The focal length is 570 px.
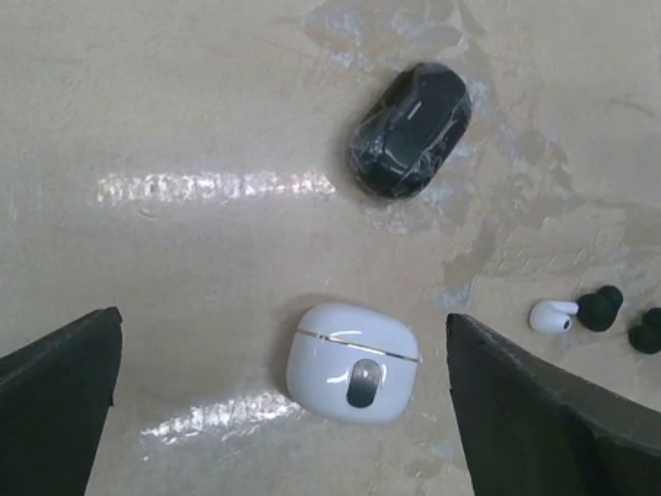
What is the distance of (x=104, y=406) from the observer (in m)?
0.14

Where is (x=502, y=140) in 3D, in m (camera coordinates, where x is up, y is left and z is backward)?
(0.054, -0.086, -0.284)

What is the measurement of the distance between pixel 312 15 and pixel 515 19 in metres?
0.11

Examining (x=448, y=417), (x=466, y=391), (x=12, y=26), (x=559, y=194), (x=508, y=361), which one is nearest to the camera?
(x=508, y=361)

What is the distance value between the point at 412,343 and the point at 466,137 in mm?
106

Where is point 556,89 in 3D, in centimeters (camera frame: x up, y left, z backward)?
(8.4, -11.9, -30.0)

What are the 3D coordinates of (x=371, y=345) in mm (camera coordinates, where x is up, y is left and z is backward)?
(-38, -16, -223)

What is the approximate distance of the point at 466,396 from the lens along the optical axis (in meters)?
0.13

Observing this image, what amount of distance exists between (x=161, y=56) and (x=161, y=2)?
0.072 feet

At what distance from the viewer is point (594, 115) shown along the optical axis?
0.31 meters

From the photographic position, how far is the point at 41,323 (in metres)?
0.20

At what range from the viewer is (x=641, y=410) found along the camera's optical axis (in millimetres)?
87

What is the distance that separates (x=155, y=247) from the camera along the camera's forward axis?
0.21m

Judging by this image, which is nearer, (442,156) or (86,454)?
(86,454)

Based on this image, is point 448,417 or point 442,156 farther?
point 448,417

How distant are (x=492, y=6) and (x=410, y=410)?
0.664 feet

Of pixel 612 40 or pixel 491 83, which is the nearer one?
pixel 491 83

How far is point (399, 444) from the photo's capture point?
0.25 metres

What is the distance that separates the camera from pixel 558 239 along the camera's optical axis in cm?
29.6

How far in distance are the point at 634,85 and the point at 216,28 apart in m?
0.24

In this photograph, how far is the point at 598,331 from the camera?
0.30m

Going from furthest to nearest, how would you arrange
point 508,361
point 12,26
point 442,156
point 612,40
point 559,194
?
point 612,40 → point 559,194 → point 442,156 → point 12,26 → point 508,361
